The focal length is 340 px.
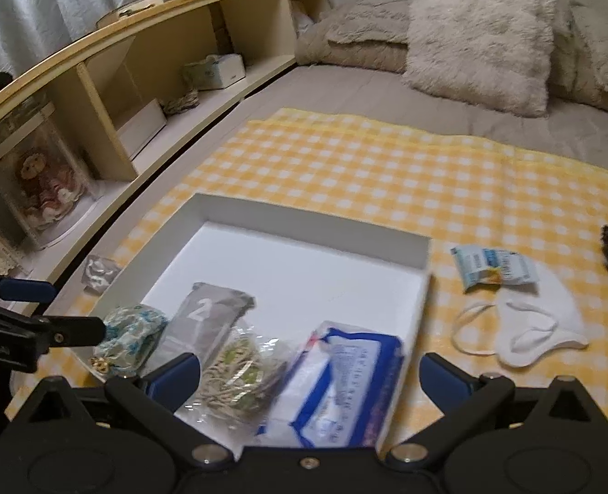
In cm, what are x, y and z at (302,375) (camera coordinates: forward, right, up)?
(26.7, -0.2, -10.6)

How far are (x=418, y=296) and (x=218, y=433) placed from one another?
0.244 m

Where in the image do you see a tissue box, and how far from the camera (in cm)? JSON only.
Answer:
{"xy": [218, 72], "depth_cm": 79.0}

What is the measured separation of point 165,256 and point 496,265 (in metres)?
0.399

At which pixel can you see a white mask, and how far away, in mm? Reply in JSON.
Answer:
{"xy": [539, 320], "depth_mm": 283}

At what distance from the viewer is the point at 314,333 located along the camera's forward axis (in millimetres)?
308

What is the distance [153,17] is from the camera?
48.3 cm

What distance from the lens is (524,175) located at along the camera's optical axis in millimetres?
456

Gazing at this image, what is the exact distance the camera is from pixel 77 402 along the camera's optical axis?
0.063 metres

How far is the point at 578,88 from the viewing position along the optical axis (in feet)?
1.951

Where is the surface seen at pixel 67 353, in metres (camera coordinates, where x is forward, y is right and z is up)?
(0.345, -0.306, -0.131)

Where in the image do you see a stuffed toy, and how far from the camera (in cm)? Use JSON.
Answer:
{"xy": [44, 177], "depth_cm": 48.4}

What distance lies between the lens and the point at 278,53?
0.973 metres

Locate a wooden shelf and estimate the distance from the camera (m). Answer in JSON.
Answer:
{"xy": [113, 136], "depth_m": 0.499}

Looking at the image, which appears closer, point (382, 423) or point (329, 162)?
point (382, 423)

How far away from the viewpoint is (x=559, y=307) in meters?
0.287

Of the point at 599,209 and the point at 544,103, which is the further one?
the point at 544,103

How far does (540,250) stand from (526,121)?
1.292ft

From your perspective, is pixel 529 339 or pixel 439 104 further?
pixel 439 104

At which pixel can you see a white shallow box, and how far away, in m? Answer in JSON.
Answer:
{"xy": [305, 228], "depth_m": 0.409}

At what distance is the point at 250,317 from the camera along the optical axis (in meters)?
0.354

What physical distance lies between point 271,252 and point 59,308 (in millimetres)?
336

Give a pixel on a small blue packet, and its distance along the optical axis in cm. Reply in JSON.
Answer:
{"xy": [493, 267], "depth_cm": 32.8}
